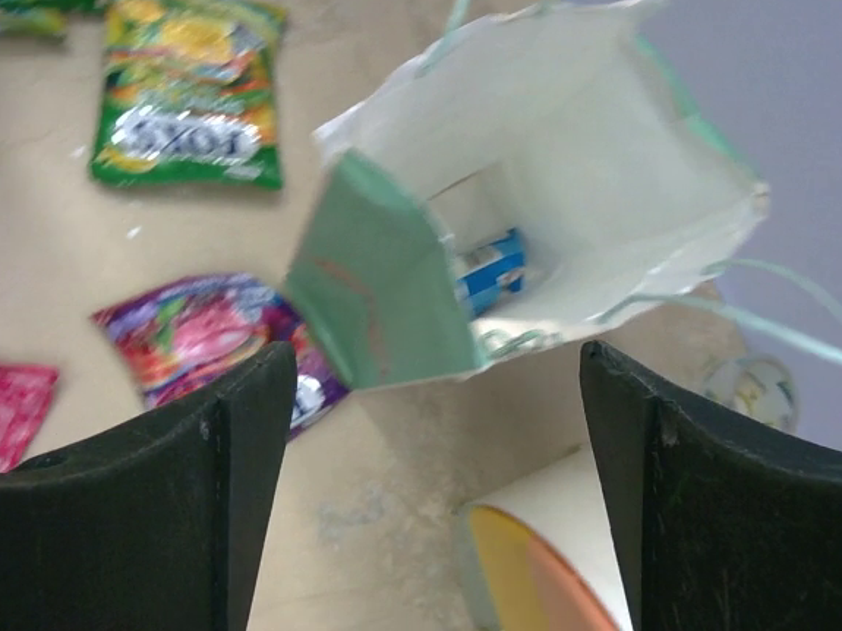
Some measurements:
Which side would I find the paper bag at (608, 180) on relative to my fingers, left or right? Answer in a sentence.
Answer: To reach the paper bag at (608, 180), the hand has to go right.
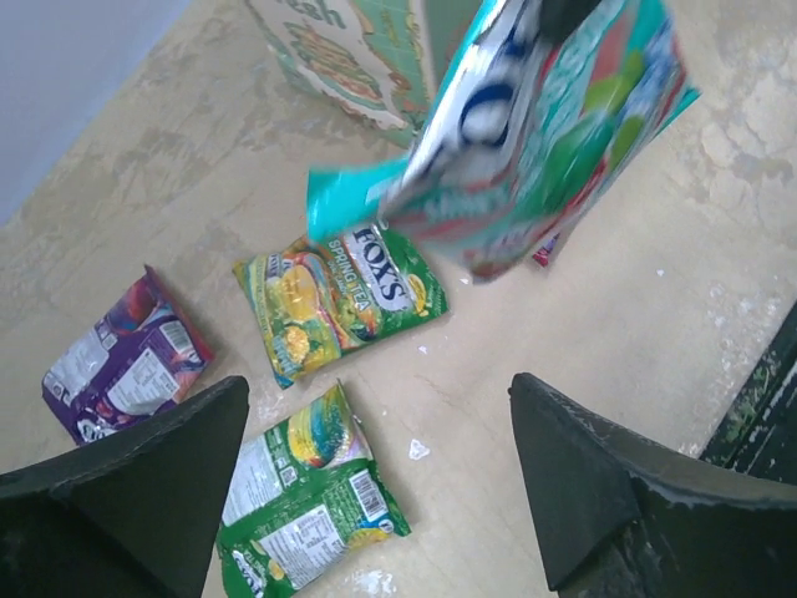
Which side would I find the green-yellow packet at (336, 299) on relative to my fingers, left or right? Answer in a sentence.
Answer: To reach the green-yellow packet at (336, 299), the hand has to go left.
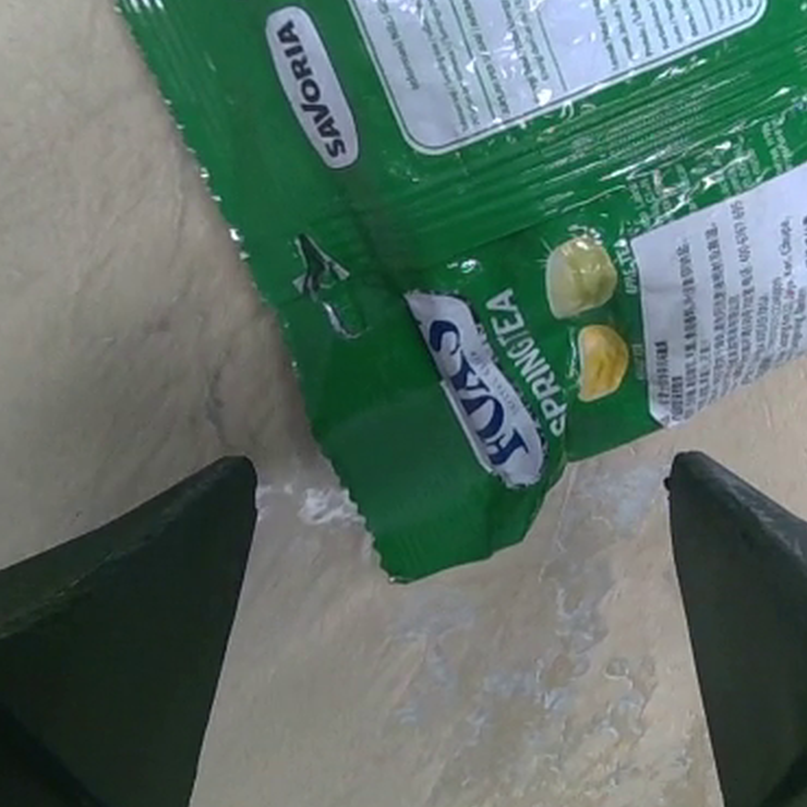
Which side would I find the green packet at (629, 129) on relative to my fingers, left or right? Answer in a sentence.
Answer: To reach the green packet at (629, 129), the hand has to go right.
